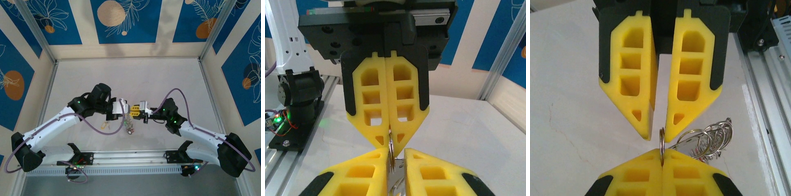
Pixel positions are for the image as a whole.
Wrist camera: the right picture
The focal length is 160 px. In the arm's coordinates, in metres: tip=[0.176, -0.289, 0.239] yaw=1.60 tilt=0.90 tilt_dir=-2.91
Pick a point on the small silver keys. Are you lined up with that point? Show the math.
Small silver keys: pixel (711, 139)
Spot straight below the gripper: (694, 166)
Gap right in the picture: about 0.035 m
Gap up in the picture: about 0.043 m
Picture right, in the arm's axes = (cos(yaw), sin(yaw)) = (cos(1.60), sin(1.60)) = (-0.029, 1.000)
Picture up, in the arm's axes = (-sin(yaw), cos(yaw)) = (-1.000, -0.029)
Move = gap right * picture right + gap up * picture up = 0.035 * (-0.029, 1.000) + 0.043 * (-1.000, -0.029) = (-0.044, 0.034) m
New position = tip + move = (0.176, -0.289) + (-0.044, 0.034) = (0.132, -0.255) m
Length of the move = sqrt((-0.044)^2 + 0.034^2) = 0.056 m
Lined up (within 0.02 m)? 0.056 >= 0.02, so no
